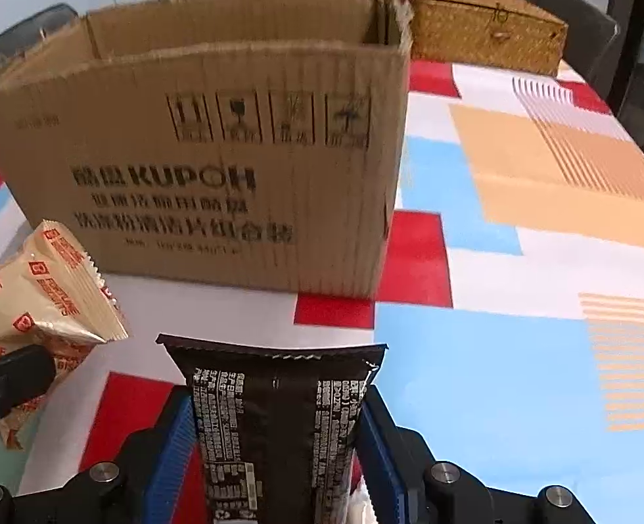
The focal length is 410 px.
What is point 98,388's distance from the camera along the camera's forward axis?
0.664ft

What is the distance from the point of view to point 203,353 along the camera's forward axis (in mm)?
104

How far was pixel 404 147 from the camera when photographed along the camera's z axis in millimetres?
351

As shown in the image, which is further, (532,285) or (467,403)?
(532,285)

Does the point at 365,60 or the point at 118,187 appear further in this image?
the point at 118,187

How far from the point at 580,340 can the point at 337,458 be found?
0.202 meters

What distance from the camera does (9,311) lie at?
0.336ft

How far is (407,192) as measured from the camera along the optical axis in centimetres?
31.1

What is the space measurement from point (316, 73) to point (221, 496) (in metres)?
0.149

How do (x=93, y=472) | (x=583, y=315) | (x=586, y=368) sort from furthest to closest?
1. (x=583, y=315)
2. (x=586, y=368)
3. (x=93, y=472)

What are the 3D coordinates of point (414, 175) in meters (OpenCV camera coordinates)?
(0.077, -0.072, 0.325)

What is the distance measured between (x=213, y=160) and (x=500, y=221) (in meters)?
0.222

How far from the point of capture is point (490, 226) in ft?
0.945

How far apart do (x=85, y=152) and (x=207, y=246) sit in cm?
8.5

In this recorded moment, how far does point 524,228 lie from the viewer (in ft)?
0.947

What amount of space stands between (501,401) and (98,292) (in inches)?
8.05

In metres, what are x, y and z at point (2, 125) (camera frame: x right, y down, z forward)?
(-0.167, -0.078, 0.158)

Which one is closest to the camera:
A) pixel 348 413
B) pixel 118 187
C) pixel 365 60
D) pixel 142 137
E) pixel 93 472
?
pixel 93 472

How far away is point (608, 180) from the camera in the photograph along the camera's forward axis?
339 millimetres

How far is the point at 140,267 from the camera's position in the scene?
0.802 ft

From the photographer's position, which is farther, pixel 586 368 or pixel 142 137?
pixel 586 368

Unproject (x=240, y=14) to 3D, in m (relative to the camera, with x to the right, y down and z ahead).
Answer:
(-0.051, -0.175, 0.242)

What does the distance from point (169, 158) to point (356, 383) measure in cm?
13.0
